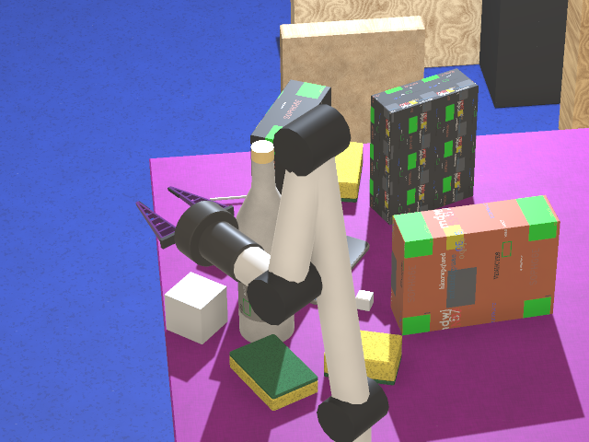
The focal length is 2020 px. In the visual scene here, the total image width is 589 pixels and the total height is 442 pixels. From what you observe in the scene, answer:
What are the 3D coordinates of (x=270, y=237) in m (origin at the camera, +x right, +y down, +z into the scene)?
(-0.032, 0.021, 2.657)

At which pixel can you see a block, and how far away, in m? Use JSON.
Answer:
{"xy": [364, 300], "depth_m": 2.811}

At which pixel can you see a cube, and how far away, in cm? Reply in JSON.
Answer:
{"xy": [196, 308], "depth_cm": 273.3}

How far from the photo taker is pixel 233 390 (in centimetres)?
268.6

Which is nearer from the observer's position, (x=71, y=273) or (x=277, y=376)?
(x=277, y=376)

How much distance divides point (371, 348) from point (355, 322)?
1.032ft

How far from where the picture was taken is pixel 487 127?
485.0cm

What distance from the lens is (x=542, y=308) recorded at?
280.1 centimetres

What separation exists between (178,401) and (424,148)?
557 millimetres

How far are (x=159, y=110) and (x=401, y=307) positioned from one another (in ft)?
7.403

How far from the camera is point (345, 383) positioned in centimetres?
241.4

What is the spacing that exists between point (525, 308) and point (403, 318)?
175mm

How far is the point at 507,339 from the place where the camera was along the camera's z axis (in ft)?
9.080

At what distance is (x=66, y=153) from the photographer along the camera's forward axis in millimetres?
4779

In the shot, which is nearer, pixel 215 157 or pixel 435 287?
pixel 435 287

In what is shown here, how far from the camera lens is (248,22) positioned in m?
5.271

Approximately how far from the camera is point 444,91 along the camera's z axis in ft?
9.578

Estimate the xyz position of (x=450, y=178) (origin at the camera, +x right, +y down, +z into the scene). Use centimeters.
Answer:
(23.2, -6.4, 300.1)

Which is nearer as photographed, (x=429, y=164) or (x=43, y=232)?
(x=429, y=164)
